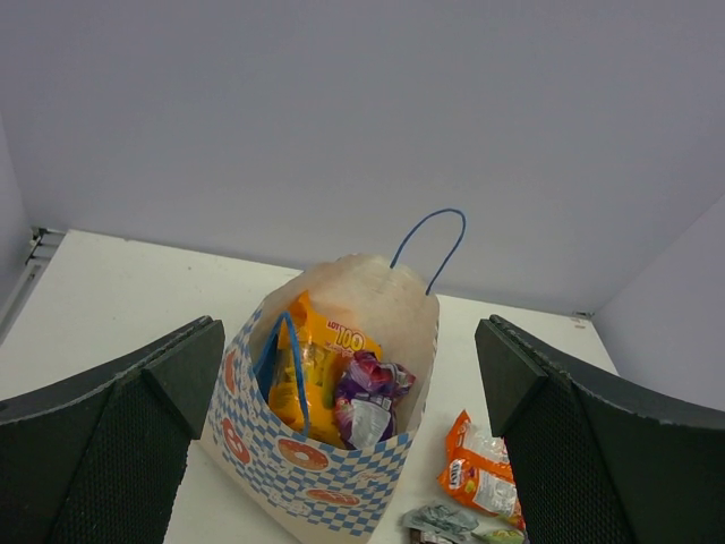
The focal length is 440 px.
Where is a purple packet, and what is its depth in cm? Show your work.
Location: (368, 391)
Edge pixels: (336, 391), (394, 412)
Apparent span = sqrt((394 - 336)^2 + (412 - 391)^2) = 62 px
True span: about 7.4 cm
Depth = focal length * true span / apparent span = 440 * 7.4 / 62 = 52.5 cm
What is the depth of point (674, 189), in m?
0.816
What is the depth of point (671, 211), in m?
0.855
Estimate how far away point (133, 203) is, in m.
0.716
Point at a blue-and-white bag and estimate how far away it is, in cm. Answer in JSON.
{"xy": [329, 493], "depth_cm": 40.6}
